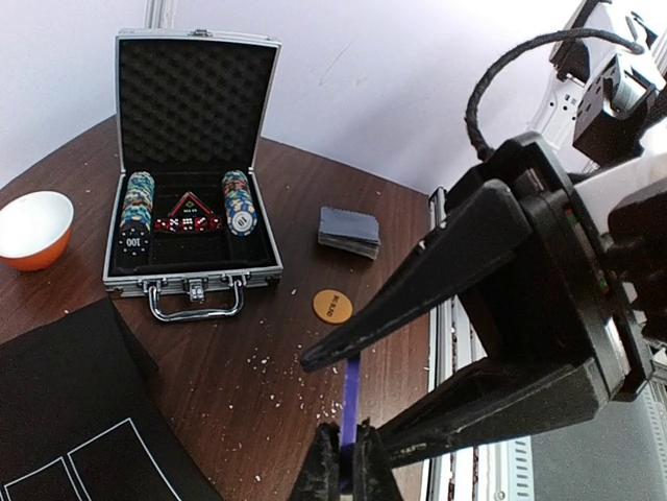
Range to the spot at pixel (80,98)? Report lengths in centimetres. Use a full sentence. Along the camera's viewing axis, the spot at pixel (80,98) is 48.7 centimetres out.
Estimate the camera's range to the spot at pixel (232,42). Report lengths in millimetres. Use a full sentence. In this image, the depth of the spot at pixel (232,42) is roughly 348 millimetres.
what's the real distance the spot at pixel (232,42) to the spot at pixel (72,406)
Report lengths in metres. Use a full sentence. The distance separating the spot at pixel (232,42) and the spot at pixel (72,406) is roughly 0.420 metres.
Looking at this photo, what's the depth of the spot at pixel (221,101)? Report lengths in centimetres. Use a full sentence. The spot at pixel (221,101) lies at roughly 41.8 centimetres from the camera.
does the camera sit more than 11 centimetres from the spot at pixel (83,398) Yes
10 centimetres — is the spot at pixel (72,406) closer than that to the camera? No
